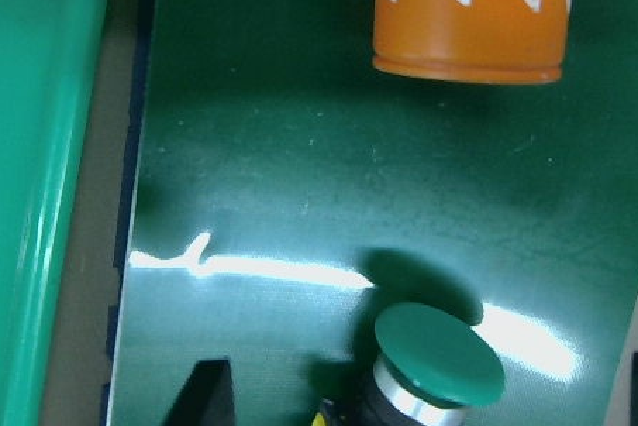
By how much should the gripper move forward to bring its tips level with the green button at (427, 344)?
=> The green button at (427, 344): 0.7 inches.
